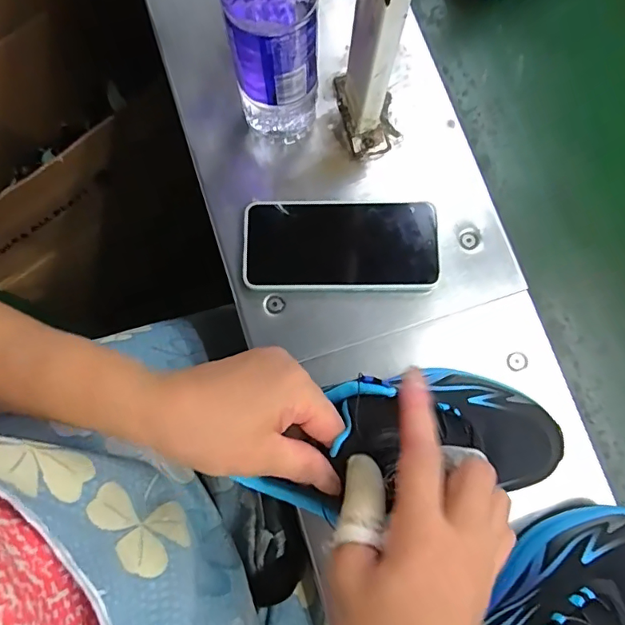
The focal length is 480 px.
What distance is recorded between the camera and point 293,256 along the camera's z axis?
39.6 centimetres

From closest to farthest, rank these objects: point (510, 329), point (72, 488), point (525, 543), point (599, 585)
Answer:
1. point (72, 488)
2. point (599, 585)
3. point (525, 543)
4. point (510, 329)

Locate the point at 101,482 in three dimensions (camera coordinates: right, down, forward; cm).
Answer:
(-10.8, 8.7, 24.6)

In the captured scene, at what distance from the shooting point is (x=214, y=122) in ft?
1.43

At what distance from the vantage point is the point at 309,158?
424mm

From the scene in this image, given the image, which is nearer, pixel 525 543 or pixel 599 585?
pixel 599 585

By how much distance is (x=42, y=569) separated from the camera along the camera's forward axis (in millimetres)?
175

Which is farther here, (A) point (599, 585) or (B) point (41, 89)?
(B) point (41, 89)

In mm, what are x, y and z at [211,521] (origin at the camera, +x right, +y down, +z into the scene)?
(-66, 137, 316)

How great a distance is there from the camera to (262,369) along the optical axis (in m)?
0.25

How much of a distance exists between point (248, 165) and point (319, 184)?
6.5 cm

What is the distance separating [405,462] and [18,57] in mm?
985

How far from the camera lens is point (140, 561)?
0.757ft

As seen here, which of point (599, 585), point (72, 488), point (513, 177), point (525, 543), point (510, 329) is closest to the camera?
point (72, 488)

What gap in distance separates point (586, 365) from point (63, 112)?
1.04 meters

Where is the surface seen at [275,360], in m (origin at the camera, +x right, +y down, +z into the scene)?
(-0.020, 0.026, 0.260)

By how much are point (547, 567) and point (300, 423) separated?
0.671 ft

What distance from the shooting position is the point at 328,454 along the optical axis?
27.1 cm

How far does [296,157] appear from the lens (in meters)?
0.43

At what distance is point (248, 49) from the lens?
1.028 feet

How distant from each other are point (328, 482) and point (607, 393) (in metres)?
0.28

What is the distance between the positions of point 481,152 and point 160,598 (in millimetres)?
426

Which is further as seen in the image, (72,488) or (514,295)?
(514,295)
